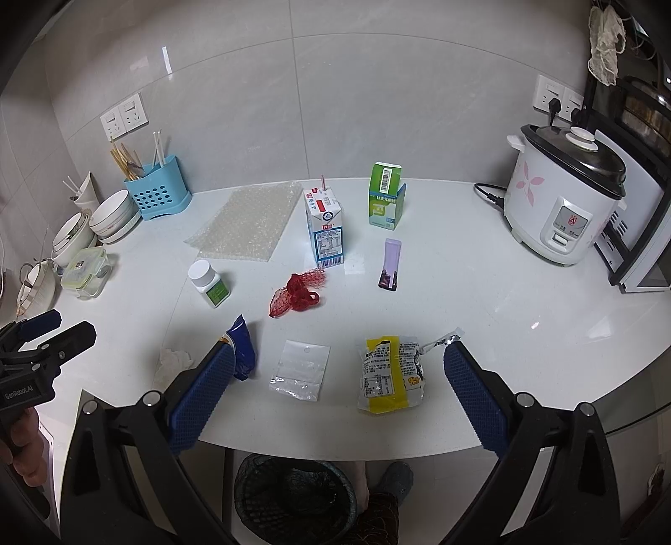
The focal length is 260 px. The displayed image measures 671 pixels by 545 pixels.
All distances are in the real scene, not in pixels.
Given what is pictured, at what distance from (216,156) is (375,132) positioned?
1.209ft

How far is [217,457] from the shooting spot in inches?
28.35

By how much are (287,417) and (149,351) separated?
0.253 m

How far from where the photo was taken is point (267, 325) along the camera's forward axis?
34.6 cm

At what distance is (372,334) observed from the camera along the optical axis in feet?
1.087

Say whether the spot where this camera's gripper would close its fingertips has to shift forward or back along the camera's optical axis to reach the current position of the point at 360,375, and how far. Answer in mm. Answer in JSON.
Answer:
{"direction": "forward", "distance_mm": 167}

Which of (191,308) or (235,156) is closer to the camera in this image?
(191,308)

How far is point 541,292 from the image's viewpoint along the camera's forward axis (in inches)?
13.82

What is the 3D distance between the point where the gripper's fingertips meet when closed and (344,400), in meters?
0.187

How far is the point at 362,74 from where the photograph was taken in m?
0.384

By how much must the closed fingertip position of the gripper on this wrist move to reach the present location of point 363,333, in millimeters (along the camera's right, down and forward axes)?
(28, 43, 205)

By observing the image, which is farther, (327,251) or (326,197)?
(327,251)

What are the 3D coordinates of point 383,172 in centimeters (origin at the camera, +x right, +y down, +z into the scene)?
(6.8, -16.3, 39.4)

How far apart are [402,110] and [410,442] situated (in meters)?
0.560

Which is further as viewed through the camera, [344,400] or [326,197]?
[326,197]

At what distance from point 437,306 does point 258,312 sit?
260 mm

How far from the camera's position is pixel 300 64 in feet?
1.201

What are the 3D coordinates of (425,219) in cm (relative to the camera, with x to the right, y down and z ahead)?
(16.2, -10.4, 47.5)

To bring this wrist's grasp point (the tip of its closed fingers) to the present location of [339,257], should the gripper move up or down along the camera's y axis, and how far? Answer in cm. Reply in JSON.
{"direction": "up", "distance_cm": 6.1}

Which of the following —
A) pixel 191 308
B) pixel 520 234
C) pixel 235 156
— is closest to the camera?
pixel 191 308

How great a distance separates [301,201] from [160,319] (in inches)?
14.24

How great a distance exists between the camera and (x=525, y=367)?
27.7 cm

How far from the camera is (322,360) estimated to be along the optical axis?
312 millimetres

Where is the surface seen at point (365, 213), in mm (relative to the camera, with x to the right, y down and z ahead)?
(45, -115, 491)

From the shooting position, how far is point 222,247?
0.444m

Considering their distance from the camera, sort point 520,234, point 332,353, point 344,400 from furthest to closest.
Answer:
point 520,234 → point 332,353 → point 344,400

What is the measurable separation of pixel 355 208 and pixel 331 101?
229mm
